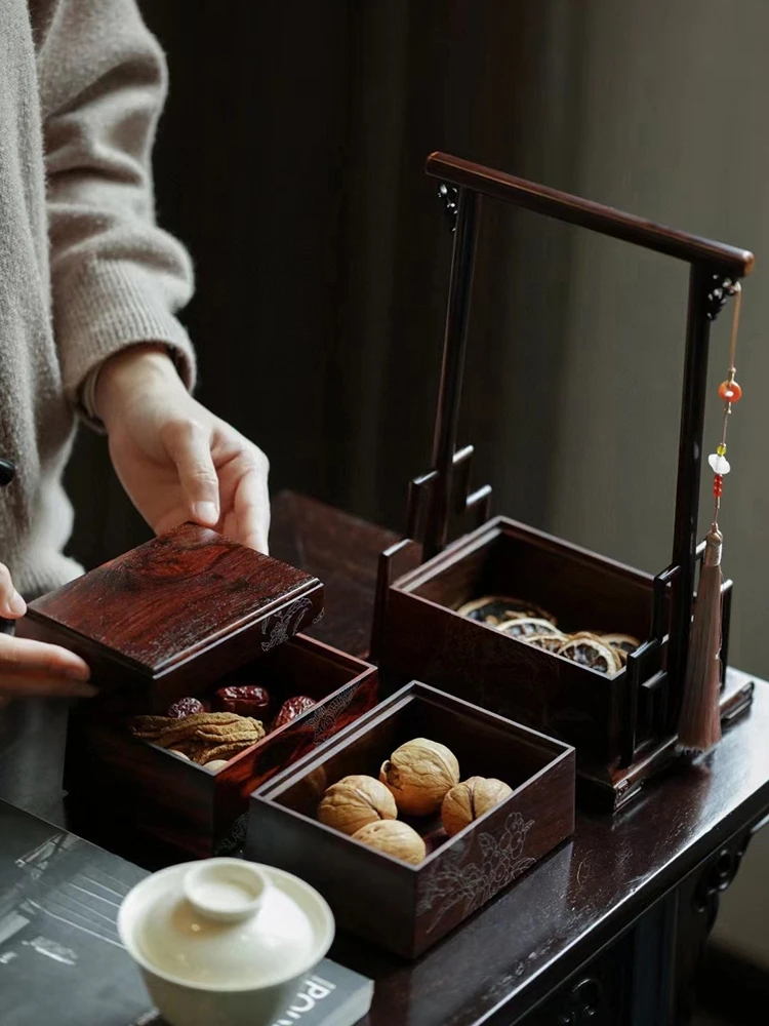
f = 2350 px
does the box with walnuts at pixel (414, 815) sit further than 2.8 m away from the lens
=> no
What margin of depth does the rosewood tray box at pixel (551, 564) have over the box with dried dates at pixel (194, 680)?
=> 0.21 m
Can you tell how far the hanging beaded ornament at pixel (706, 602) is from the camera?
=> 1.27 m
Which sits further from the lens, point (67, 0) or the dark wooden box lid at pixel (176, 607)?
=> point (67, 0)
